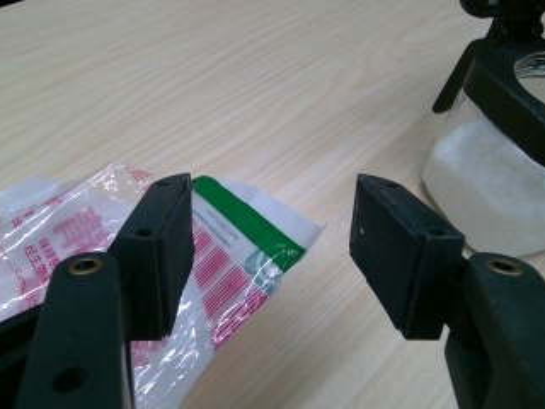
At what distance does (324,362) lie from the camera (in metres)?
0.163

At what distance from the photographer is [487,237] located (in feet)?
0.629

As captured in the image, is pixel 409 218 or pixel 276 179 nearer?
pixel 409 218

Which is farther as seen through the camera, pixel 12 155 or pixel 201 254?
pixel 12 155

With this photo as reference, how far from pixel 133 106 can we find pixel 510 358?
0.902 feet

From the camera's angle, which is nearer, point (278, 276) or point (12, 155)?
point (278, 276)

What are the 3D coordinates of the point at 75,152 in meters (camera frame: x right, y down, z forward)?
(-0.132, -0.035, 0.239)

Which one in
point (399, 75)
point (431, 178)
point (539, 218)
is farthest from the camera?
point (399, 75)

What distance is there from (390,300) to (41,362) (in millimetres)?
72

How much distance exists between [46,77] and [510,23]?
32.2 cm

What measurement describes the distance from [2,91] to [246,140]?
0.205 metres

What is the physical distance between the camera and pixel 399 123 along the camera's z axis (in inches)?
10.59

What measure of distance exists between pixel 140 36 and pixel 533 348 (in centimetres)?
37.5

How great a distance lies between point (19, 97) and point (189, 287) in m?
0.241

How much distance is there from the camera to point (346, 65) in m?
0.317

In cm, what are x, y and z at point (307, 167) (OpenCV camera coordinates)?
(2.2, -2.3, 23.8)

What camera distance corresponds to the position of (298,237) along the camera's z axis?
5.77 inches

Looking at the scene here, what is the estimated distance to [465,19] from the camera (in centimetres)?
37.7

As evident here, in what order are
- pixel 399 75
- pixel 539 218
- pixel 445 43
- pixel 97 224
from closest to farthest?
pixel 97 224 → pixel 539 218 → pixel 399 75 → pixel 445 43

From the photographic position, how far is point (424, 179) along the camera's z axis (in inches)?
8.82

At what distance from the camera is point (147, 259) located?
0.243 feet

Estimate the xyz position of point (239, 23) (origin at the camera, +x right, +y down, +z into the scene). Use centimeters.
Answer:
(-3.3, -18.0, 36.2)

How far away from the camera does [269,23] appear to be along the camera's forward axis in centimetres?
36.3
